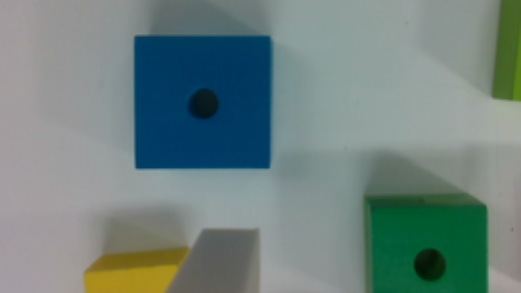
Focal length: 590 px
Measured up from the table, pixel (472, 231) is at 3.2 cm.
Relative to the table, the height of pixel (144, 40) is 2.9 cm.
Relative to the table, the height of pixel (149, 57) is 2.9 cm.
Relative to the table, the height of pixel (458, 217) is 3.2 cm.
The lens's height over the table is 33.0 cm.
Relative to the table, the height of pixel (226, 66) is 2.9 cm.
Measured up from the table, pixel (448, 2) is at 0.0 cm.
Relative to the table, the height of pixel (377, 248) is 3.1 cm.
